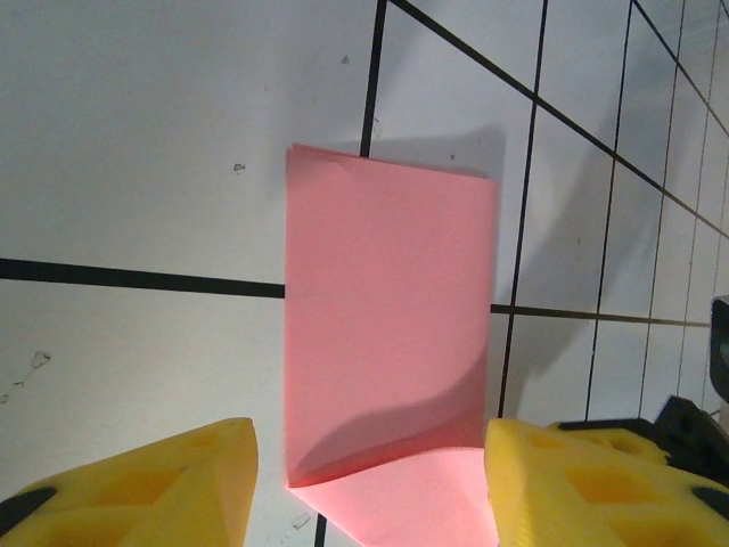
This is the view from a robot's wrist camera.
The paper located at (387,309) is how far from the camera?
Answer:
6.2in
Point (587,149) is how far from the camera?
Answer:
9.9in
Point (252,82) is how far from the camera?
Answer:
4.6in
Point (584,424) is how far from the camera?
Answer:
7.4in
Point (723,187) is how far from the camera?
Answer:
18.6in
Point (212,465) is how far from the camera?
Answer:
2.8in
